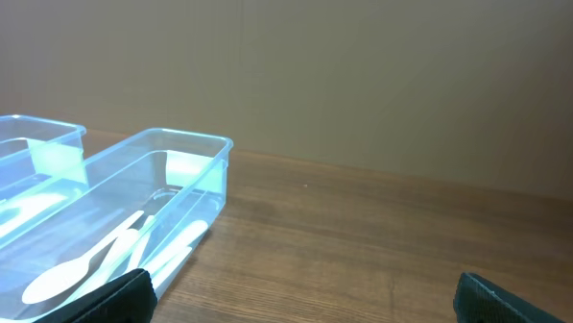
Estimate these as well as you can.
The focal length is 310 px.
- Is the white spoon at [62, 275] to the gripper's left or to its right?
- left
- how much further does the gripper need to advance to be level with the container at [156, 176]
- 35.5 centimeters
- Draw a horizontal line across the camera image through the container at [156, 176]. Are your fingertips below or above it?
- below
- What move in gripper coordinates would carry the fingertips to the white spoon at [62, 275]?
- left: 24.9 centimeters, then down: 15.7 centimeters, then forward: 17.1 centimeters
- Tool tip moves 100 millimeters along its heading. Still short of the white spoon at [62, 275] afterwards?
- yes
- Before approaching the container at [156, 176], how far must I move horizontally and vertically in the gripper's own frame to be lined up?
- left: 22.8 centimeters, then down: 13.2 centimeters
